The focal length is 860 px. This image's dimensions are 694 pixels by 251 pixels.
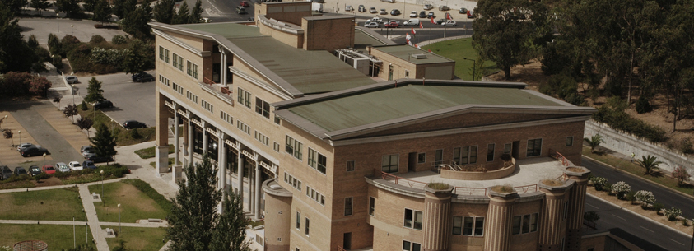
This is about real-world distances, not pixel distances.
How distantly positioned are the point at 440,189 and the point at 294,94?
1874cm

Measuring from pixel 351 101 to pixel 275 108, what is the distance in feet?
22.4

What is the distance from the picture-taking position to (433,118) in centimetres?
7206

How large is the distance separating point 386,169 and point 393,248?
666 centimetres

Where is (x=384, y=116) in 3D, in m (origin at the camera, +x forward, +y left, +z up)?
(73.12, -3.14, 0.77)

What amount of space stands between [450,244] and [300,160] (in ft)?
49.2

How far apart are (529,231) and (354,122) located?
665 inches

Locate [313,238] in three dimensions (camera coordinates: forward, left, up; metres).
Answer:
(74.44, 2.91, -9.73)

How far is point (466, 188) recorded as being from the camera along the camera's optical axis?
69562mm

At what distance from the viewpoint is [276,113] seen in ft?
248

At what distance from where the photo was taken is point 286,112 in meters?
75.4

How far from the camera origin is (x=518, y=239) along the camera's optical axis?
69812 millimetres

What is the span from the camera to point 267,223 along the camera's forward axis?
255 ft

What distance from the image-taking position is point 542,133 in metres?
79.1

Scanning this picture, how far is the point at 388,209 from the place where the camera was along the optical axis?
70188 millimetres

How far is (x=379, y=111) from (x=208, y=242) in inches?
736

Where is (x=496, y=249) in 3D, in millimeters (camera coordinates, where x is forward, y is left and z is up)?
(68562, -11845, -9882)

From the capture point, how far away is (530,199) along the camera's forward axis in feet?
226
